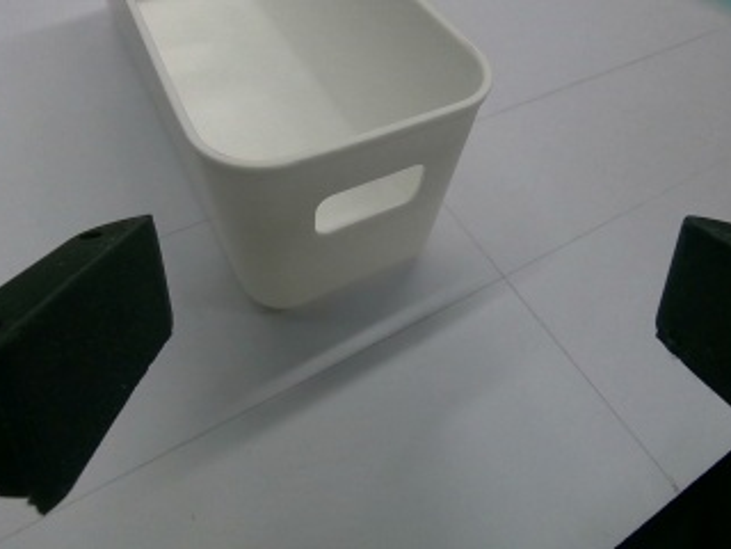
What's the depth of pixel (x=499, y=277) in this frame? In m, please.
0.228 meters

How far away from the viewer does pixel (x=396, y=72) sit? In m, please.
0.208 meters

depth of pixel (x=378, y=92)
In m, please.
0.230 meters

From the camera, how far is pixel (x=325, y=495)? In m, please.
0.174 meters

How far does pixel (x=254, y=275) lie from the point of view of this shot? In m, please.
0.184 meters

What's the depth to pixel (x=567, y=284)? In m, please.
0.228 meters

